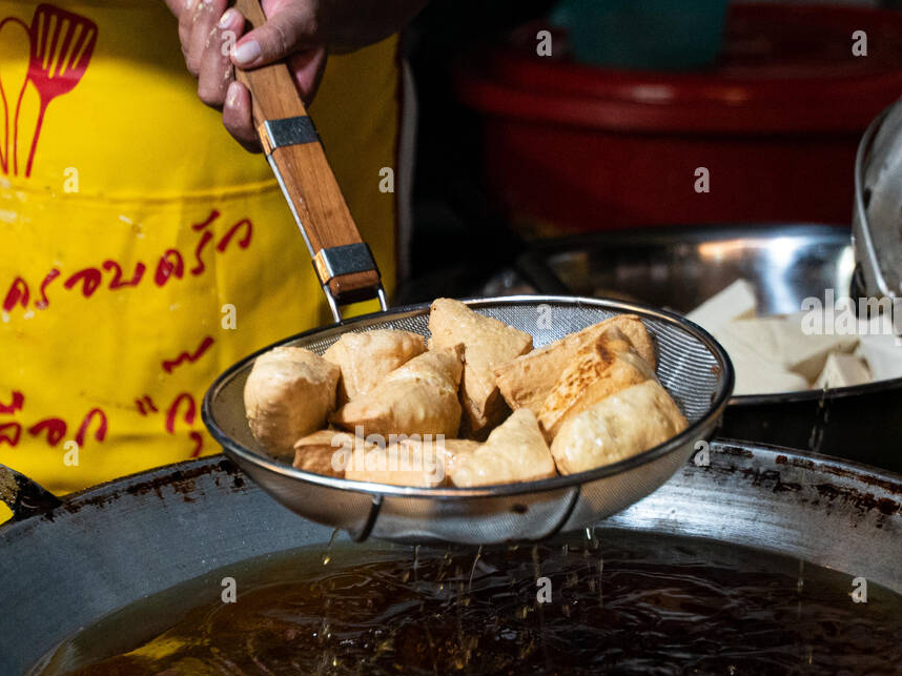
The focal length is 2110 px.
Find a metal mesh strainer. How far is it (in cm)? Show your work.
Pixel: (503, 502)
Edges: (249, 473), (729, 395)
Size in pixels = √((729 − 249)² + (473 − 395)²) = 486 px
True size ≈ 21.5 cm
Depth = focal length × true size / size in pixels = 2110 × 21.5 / 486 = 93.3 cm
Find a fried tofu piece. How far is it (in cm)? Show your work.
Pixel: (561, 355)
Edges: (501, 390), (643, 326)
Size in pixels = √((643 − 501)² + (390 − 326)²) = 156 px
True size ≈ 7.4 cm
Depth = focal length × true size / size in pixels = 2110 × 7.4 / 156 = 100.1 cm
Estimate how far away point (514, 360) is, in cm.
100.6
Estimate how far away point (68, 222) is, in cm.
115.2
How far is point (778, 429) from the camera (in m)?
1.09
